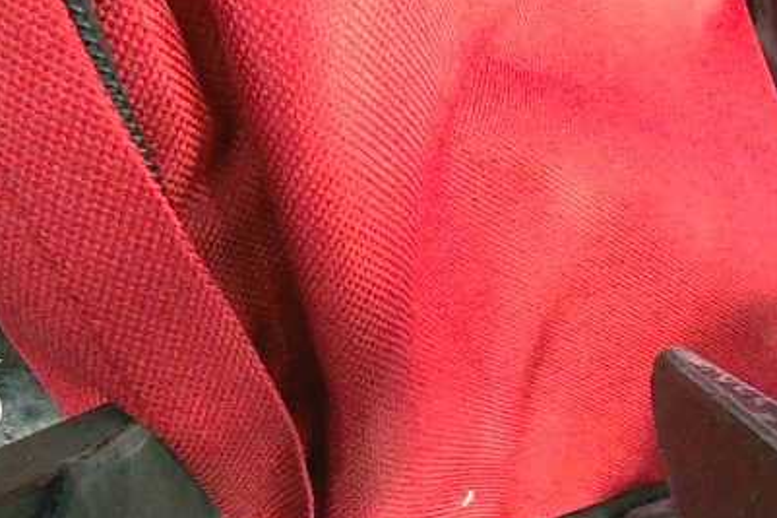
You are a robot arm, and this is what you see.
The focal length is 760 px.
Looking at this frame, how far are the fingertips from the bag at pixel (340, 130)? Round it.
about 2 inches
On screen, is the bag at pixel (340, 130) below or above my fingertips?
above
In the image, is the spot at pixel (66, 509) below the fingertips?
yes
